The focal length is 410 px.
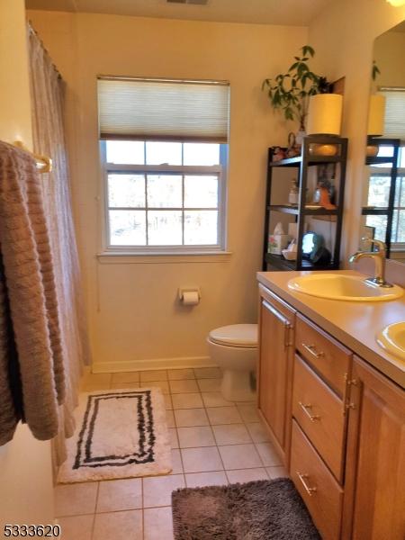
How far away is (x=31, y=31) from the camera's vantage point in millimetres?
1736

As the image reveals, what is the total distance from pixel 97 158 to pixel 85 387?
5.05 ft

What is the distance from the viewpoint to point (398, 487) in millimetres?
994

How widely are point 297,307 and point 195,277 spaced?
145 centimetres

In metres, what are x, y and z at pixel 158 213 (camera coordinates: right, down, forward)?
(-0.31, -0.40, 2.92)

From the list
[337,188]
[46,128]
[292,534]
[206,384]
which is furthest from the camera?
[206,384]

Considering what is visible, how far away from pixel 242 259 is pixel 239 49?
1.42 metres

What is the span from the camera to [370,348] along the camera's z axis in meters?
1.11

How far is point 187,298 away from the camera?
2.90m

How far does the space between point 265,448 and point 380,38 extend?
2.09 metres

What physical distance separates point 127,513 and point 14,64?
168cm

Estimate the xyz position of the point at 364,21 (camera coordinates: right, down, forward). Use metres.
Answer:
(0.82, -1.25, 2.07)

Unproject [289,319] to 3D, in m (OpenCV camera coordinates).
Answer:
(0.36, 0.20, 1.71)

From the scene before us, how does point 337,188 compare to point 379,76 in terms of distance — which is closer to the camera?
point 379,76

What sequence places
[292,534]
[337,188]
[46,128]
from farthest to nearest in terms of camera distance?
[337,188], [46,128], [292,534]

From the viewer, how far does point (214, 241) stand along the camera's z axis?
304cm

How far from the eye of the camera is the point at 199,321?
3.05m

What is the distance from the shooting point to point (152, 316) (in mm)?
2990

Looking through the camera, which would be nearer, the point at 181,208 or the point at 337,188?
the point at 337,188

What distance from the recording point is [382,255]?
180 centimetres

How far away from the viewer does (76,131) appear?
2.67 metres

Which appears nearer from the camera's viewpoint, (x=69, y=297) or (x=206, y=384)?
(x=69, y=297)

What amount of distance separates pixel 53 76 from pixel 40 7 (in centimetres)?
59
